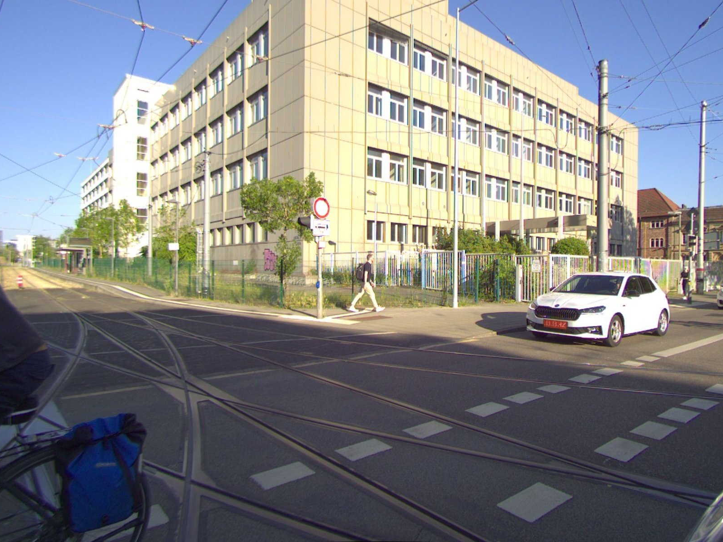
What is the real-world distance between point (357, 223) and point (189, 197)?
25.1m

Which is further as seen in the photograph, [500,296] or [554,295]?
[500,296]

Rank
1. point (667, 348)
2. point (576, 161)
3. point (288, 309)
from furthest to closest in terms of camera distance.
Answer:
point (576, 161)
point (288, 309)
point (667, 348)

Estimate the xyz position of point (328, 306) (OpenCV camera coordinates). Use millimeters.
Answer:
(-1174, 1211, 16099)

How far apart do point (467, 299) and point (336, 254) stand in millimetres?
13240

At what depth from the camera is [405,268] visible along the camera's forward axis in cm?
2561

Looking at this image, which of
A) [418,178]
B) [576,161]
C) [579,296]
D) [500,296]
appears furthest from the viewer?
[576,161]

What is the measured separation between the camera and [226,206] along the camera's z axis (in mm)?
40461

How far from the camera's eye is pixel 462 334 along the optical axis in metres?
9.68

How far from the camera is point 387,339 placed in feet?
29.7

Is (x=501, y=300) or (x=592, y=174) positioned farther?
(x=592, y=174)

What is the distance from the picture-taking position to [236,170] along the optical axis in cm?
3882

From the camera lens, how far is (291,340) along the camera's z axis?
902 cm

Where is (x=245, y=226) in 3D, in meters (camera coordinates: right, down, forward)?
(-9.39, -3.47, 36.79)

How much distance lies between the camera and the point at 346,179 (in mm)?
31818

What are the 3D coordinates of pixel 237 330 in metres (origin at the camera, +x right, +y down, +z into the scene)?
(-2.81, 1.31, 10.40)

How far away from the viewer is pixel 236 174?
38857 mm

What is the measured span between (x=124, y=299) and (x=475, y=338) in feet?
52.7

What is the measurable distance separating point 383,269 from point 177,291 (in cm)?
1072

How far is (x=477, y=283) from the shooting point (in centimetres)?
1969

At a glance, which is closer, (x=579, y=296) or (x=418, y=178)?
(x=579, y=296)

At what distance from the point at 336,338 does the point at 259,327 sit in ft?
8.64

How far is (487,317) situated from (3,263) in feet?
37.1
